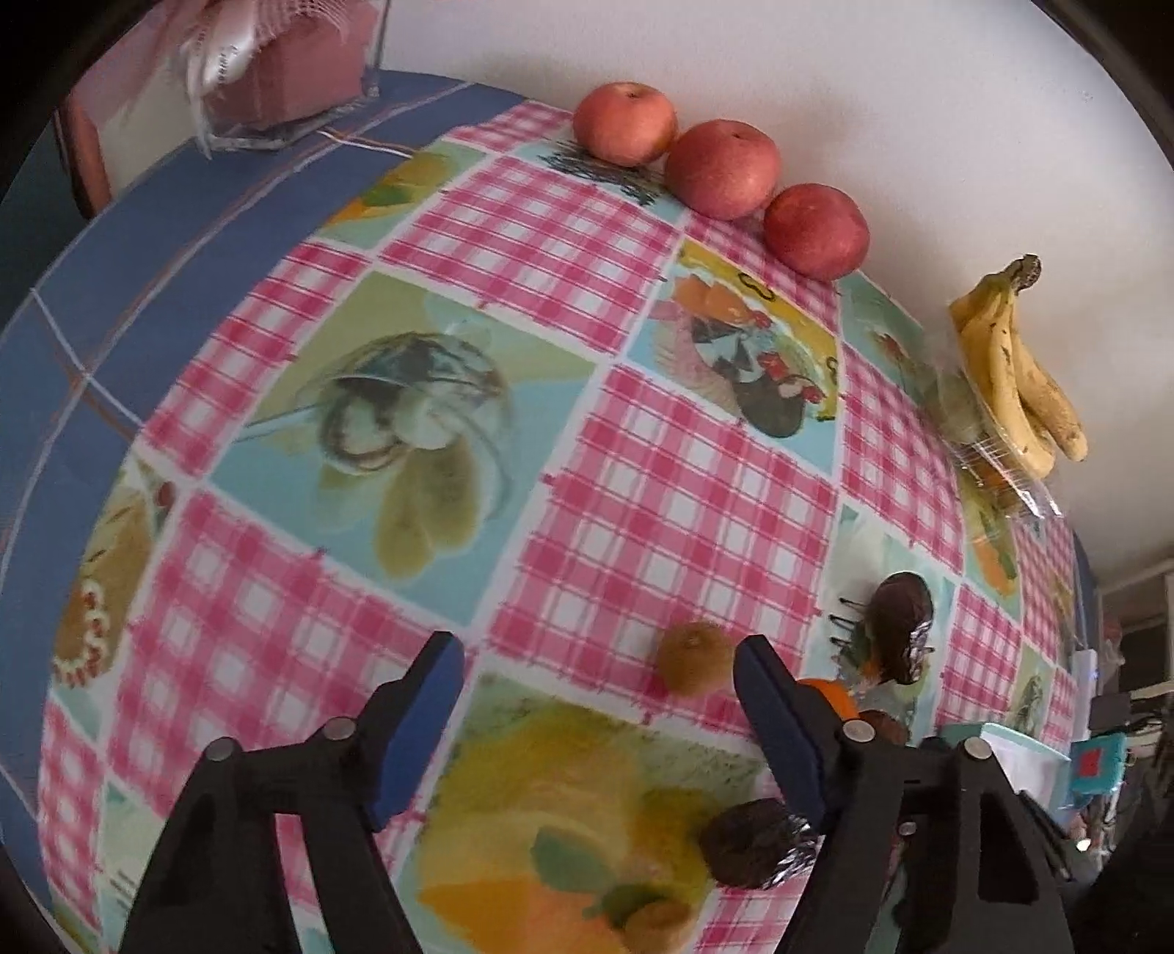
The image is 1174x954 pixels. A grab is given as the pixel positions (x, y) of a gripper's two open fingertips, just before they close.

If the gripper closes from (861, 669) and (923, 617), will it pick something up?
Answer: Yes

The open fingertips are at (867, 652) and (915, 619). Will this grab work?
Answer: Yes

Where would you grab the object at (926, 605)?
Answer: [[869, 702], [916, 567]]

